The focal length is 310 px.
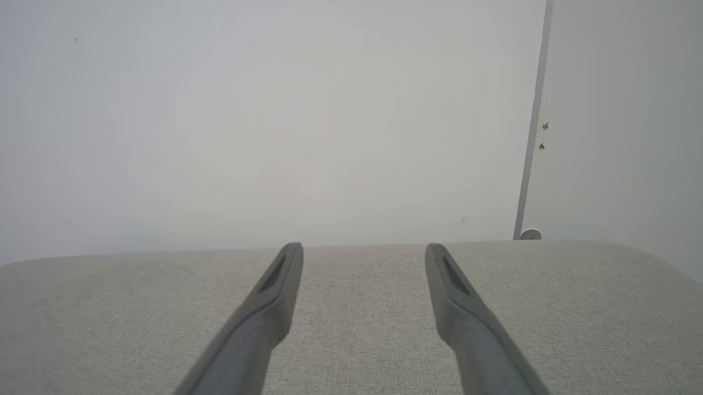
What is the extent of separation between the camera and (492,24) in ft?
1.517

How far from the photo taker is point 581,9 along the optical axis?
467 mm

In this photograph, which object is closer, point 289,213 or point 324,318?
point 324,318

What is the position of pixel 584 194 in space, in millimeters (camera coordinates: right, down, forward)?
(458, -5, 590)

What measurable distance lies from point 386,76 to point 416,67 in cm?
5.0

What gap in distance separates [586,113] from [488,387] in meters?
0.635

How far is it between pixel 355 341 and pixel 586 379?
0.182 metres

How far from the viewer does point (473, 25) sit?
1.528ft

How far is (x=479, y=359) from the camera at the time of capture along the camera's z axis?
67 mm

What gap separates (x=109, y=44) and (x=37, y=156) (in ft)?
1.052

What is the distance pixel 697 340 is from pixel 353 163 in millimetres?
480

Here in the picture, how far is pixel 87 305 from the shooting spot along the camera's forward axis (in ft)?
1.232

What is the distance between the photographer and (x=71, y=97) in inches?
22.96

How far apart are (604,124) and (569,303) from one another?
409 millimetres

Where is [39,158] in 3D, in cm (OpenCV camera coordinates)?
(-65.9, -8.4, 64.5)

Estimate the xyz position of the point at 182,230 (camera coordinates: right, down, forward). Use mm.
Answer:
(-365, 72, 674)

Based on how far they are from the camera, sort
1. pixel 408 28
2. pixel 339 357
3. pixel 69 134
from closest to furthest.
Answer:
pixel 339 357 < pixel 408 28 < pixel 69 134

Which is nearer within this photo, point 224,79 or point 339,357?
point 339,357

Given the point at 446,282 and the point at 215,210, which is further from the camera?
the point at 215,210

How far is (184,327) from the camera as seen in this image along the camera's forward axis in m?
0.316

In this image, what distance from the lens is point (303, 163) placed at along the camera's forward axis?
583 mm

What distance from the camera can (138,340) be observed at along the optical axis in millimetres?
306

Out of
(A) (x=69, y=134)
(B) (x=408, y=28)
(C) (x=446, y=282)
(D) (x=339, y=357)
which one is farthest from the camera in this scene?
(A) (x=69, y=134)
